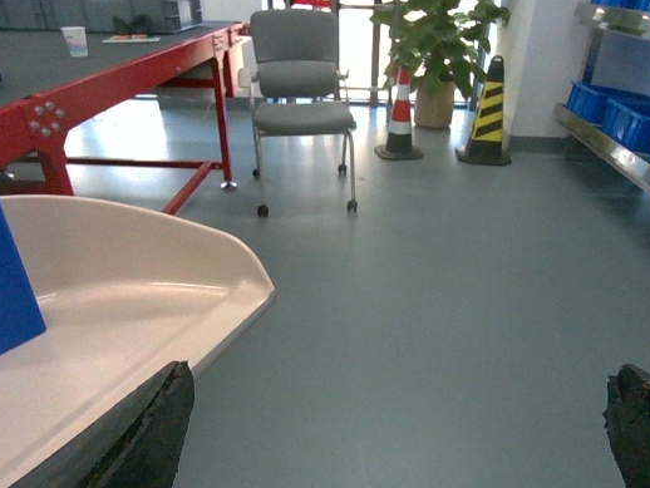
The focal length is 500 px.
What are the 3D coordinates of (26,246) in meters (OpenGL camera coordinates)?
(-0.168, -0.002, -0.291)

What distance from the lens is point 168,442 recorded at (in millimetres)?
88

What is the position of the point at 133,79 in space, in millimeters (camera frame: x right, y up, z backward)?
(-608, 523, -1657)

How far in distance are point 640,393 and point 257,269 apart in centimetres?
23.2

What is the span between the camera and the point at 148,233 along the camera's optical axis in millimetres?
297

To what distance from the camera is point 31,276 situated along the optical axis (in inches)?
11.42

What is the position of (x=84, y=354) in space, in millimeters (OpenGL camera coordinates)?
(-116, -54, -246)

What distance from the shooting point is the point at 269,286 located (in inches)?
11.78

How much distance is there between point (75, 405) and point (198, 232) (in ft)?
0.396

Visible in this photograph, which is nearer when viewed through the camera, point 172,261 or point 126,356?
point 126,356

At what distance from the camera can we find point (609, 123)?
2.539 metres

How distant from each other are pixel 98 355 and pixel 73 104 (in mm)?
1273

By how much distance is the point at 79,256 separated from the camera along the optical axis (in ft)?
0.973

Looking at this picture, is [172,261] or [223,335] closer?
[223,335]

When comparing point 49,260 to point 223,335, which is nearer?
point 223,335

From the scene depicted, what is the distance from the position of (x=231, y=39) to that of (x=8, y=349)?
8.912 feet

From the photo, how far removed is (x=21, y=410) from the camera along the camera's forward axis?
0.697ft

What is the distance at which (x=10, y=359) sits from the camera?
0.800 ft

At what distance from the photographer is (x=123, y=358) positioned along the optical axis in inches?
9.61

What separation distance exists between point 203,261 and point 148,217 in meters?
0.044

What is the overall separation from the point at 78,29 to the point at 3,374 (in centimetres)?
183.5
